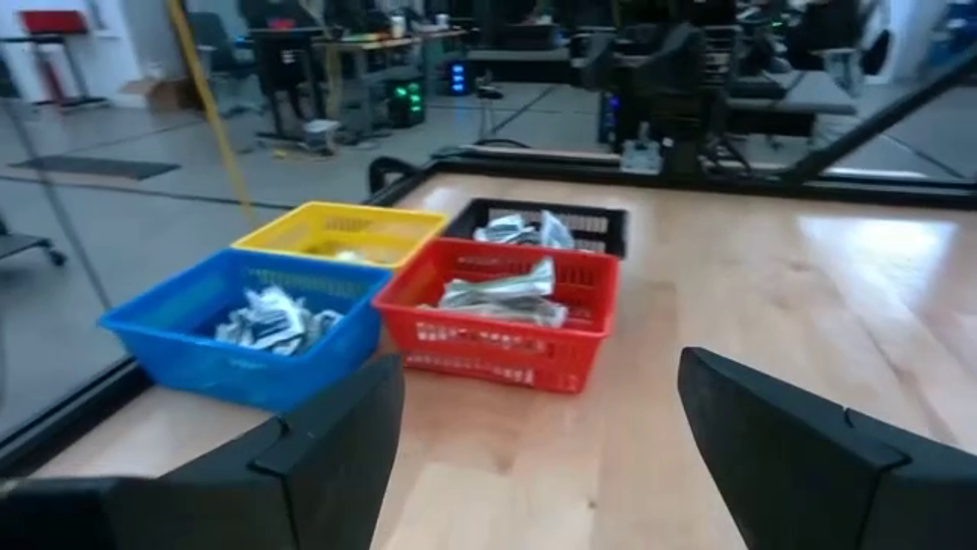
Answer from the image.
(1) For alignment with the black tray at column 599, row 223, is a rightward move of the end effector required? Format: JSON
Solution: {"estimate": true}
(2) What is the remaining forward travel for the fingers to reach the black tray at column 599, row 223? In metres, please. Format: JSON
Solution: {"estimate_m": 0.370}
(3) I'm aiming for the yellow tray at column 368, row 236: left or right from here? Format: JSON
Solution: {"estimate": "left"}
